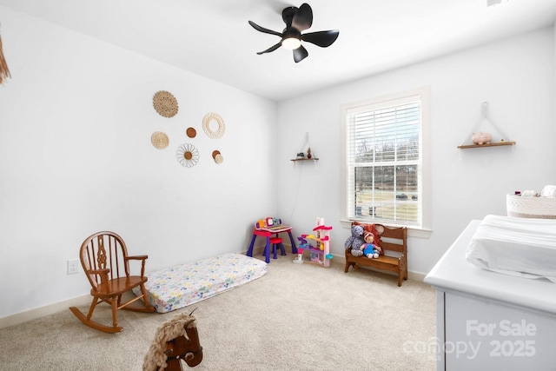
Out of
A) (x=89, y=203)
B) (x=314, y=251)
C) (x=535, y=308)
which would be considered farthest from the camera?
(x=314, y=251)

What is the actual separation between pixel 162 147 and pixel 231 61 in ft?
4.33

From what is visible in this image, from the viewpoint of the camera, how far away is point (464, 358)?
1.88 ft

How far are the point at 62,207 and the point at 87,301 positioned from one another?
96 centimetres

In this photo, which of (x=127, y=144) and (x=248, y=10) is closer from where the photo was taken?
(x=248, y=10)

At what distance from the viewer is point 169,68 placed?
10.2 feet

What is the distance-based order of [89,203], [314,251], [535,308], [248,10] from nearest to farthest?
1. [535,308]
2. [248,10]
3. [89,203]
4. [314,251]

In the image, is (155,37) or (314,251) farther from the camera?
(314,251)

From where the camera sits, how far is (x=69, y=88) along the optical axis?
7.81 feet

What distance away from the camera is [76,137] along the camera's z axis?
243cm

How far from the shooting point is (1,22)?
6.73 feet

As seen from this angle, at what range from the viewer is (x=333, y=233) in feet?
12.5

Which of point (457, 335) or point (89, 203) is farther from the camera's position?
point (89, 203)

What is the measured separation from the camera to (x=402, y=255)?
9.73ft

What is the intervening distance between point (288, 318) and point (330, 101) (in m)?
3.00

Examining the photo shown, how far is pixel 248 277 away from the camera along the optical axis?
9.93ft

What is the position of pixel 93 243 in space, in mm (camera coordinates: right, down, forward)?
(-1740, 549, 2369)

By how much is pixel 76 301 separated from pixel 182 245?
113 cm

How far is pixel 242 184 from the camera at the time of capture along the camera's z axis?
3.98 meters

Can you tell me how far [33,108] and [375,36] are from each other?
3210 mm

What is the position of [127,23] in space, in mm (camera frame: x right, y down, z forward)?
(-1371, -1477, 2285)

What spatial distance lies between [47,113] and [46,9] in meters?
0.85

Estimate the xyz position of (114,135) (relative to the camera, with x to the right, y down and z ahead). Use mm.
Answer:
(-1736, -525, 2664)
